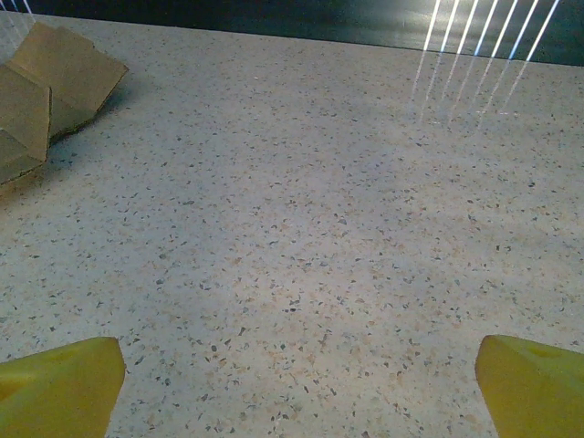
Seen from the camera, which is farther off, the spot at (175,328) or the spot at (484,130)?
Looks like the spot at (484,130).
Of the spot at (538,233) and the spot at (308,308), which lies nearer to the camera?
Going with the spot at (308,308).
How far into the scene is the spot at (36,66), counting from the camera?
Approximately 13.0 inches.
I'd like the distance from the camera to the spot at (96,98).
Roughly 11.7 inches from the viewpoint.
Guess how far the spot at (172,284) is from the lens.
Maybe 7.7 inches.
